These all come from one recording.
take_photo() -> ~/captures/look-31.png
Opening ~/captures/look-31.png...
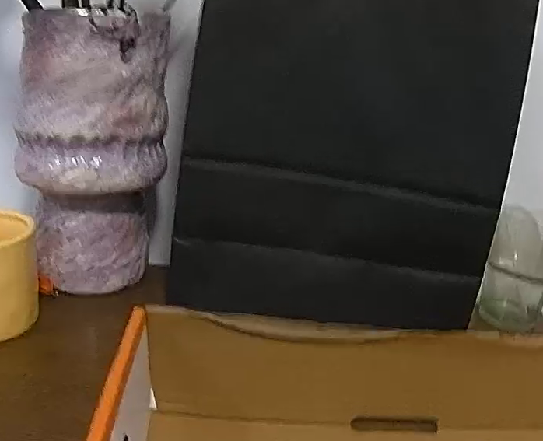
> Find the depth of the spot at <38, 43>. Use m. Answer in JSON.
{"estimate_m": 0.417}
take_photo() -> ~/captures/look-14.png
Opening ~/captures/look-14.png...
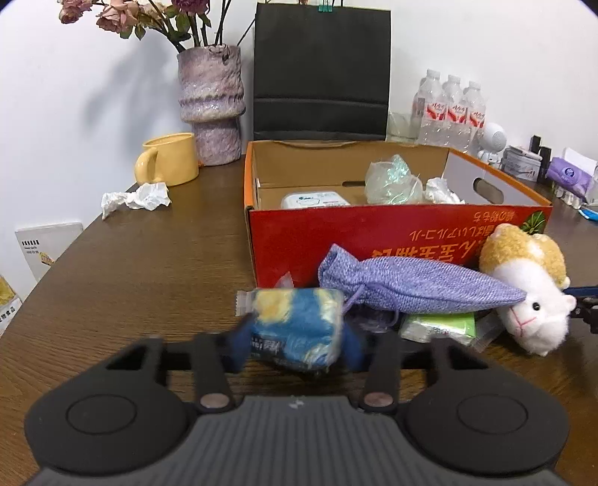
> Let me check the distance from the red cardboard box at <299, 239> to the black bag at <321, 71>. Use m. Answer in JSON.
{"estimate_m": 0.403}
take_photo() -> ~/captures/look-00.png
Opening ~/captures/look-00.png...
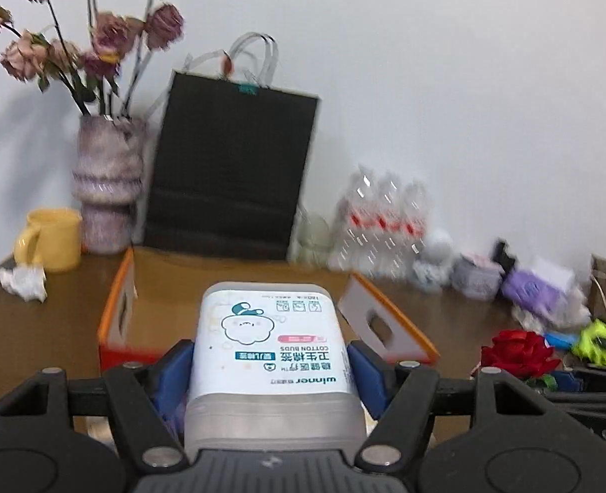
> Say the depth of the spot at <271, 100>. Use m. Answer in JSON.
{"estimate_m": 0.585}
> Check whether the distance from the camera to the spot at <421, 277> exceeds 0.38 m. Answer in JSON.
{"estimate": true}
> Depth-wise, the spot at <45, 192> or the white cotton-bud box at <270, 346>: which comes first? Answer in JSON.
{"estimate": "white cotton-bud box at <270, 346>"}
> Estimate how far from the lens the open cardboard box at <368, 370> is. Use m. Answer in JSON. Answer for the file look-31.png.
{"estimate_m": 0.338}
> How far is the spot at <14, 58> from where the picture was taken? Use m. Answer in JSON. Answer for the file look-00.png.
{"estimate_m": 0.346}
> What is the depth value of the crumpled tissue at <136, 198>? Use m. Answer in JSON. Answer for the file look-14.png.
{"estimate_m": 0.349}
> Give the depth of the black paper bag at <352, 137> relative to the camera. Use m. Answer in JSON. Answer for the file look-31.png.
{"estimate_m": 0.439}
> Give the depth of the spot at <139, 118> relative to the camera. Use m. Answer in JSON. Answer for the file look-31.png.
{"estimate_m": 0.455}
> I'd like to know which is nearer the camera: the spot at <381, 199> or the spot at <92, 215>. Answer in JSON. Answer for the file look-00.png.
{"estimate": "spot at <92, 215>"}
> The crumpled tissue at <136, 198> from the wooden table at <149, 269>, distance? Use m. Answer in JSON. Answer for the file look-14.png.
{"estimate_m": 0.169}
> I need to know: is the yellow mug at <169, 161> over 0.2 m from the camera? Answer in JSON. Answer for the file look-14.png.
{"estimate": true}
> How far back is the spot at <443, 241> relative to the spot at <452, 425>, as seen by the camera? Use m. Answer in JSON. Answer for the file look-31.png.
{"estimate_m": 0.097}
